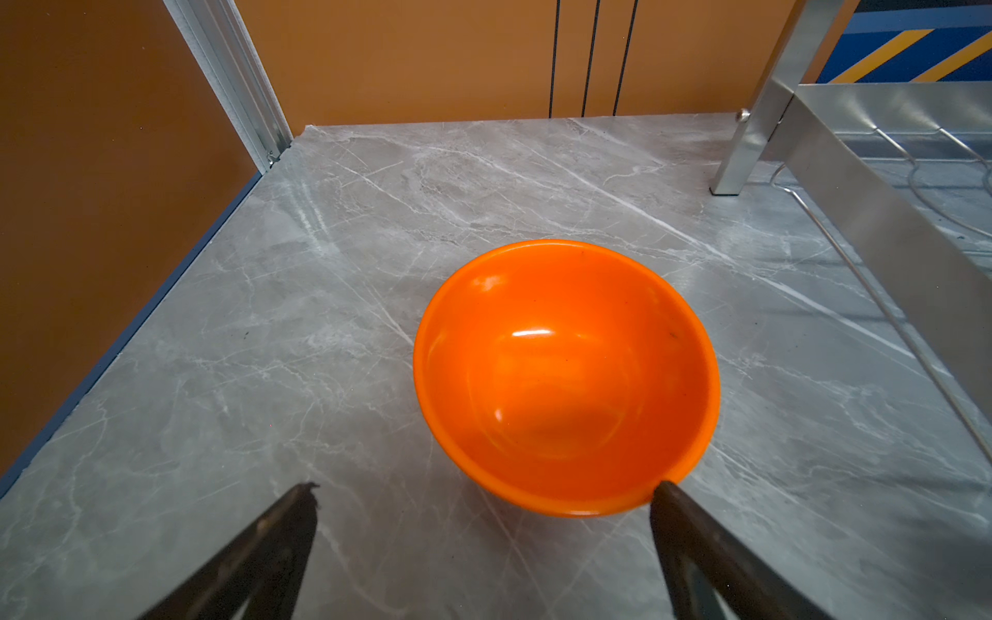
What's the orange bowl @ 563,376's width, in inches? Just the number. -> 4.2
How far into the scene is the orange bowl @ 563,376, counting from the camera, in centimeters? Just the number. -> 16.1
